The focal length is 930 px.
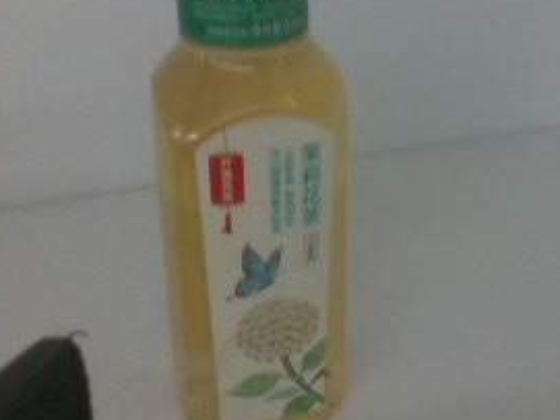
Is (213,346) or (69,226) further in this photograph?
(69,226)

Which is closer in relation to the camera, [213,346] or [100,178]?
[213,346]

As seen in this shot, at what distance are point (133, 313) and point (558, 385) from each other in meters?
0.18

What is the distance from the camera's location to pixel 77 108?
0.48 meters

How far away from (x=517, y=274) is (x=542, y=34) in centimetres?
16.8

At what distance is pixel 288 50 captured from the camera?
0.28 m

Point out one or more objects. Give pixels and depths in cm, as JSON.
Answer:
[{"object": "tea bottle", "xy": [249, 139], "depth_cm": 28.5}]

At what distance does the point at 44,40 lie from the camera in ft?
1.51

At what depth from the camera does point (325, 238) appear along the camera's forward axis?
31.1cm

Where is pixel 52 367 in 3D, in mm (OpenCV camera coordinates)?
(-25, 18, 109)

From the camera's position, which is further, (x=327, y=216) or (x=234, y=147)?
(x=327, y=216)

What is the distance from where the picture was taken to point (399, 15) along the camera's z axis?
505 millimetres

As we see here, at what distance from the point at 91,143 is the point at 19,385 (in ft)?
1.32

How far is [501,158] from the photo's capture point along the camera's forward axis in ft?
1.78

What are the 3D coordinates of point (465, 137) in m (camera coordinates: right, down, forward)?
(0.112, -0.044, 0.557)

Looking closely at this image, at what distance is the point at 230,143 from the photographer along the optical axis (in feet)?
0.94

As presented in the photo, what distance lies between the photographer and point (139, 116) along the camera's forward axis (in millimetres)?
496

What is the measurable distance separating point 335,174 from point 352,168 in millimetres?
235
